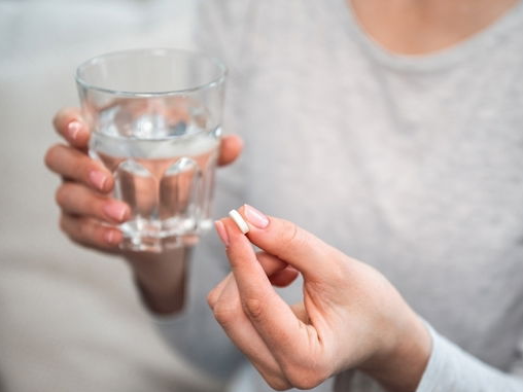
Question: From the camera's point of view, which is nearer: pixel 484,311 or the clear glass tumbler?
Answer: The clear glass tumbler.

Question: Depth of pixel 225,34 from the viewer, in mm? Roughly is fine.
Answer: Roughly 762 mm.

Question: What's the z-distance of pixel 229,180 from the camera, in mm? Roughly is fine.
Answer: Roughly 777 mm.

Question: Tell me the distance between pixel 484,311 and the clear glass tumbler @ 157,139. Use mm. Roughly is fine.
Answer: Roughly 267 mm.

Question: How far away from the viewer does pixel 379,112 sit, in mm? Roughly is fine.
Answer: Roughly 702 mm.

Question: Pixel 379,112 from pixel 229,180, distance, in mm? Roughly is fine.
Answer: Roughly 140 mm.

